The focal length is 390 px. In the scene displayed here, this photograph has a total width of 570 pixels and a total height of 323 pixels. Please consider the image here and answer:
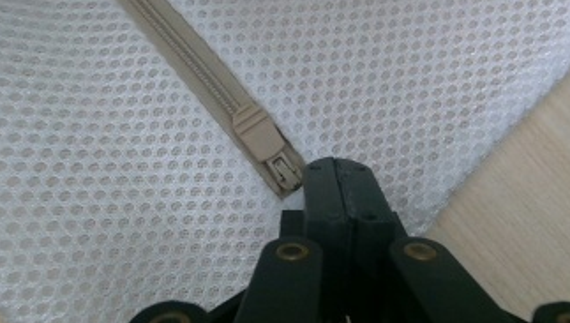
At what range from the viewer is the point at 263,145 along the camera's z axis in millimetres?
101

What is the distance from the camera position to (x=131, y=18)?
0.12m

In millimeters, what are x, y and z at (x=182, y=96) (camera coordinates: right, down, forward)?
(-27, -18, 105)

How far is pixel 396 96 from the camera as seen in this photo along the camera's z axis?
0.10 meters

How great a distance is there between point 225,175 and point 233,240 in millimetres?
17

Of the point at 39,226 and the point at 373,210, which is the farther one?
the point at 39,226

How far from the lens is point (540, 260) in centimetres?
10.8

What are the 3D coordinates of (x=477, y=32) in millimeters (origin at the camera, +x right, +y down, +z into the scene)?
(52, -35, 101)

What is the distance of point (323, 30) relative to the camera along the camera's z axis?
0.354 feet

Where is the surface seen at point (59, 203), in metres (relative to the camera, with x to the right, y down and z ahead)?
(-0.059, 0.011, 0.102)

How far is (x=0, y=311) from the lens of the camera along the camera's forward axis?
9.7cm

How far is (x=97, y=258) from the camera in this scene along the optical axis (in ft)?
0.32

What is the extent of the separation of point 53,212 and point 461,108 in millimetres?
111

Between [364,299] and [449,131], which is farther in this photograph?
[449,131]

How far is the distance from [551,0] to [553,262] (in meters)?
0.07

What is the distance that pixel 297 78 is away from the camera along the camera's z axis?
106 millimetres

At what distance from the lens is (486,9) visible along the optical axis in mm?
101

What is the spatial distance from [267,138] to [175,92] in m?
0.03

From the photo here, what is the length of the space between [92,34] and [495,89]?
0.373 ft

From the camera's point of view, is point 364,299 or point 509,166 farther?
point 509,166

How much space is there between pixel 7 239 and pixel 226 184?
0.186 feet
